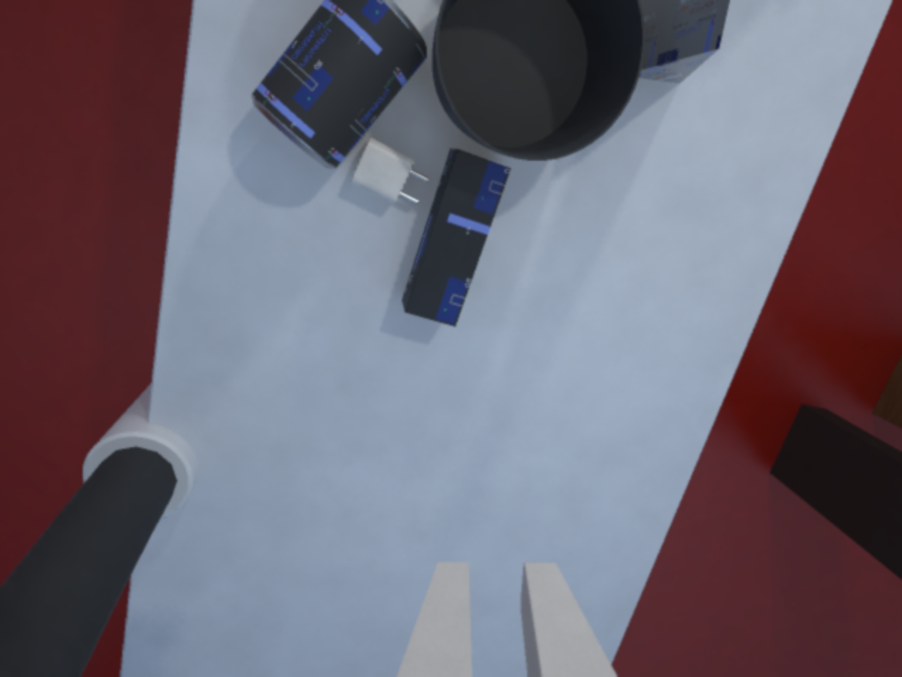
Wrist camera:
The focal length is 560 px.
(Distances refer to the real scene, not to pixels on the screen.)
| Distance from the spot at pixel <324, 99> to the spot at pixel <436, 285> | 0.158 m |
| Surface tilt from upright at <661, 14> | 0° |
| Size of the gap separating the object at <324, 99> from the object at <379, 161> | 0.007 m |
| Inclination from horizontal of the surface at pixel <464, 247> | 0° |
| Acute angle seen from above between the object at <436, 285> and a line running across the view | 71° |
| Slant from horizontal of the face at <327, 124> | 26° |
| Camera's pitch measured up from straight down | 20° |
